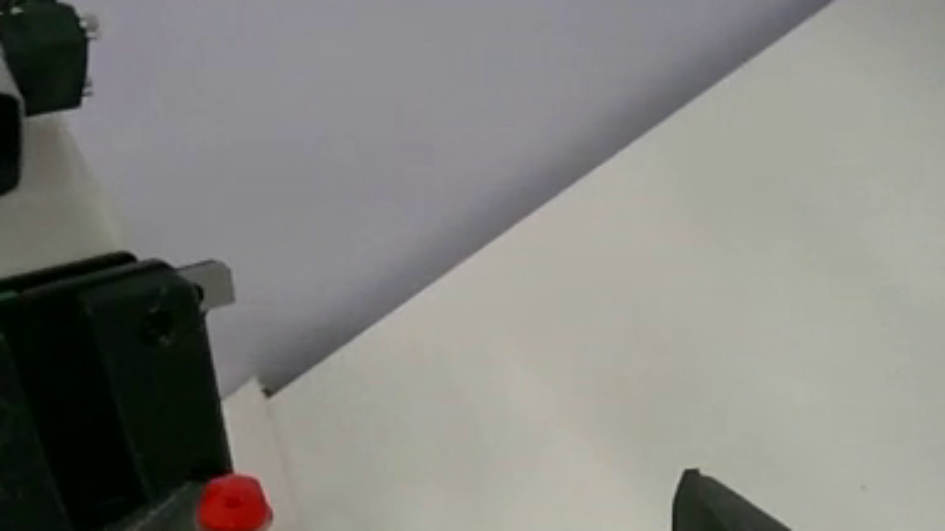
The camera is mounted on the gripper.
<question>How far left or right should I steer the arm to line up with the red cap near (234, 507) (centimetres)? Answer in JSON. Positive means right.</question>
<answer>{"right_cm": -2.6}</answer>
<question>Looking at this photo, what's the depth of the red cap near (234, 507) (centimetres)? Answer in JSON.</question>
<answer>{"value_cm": 12.5}</answer>
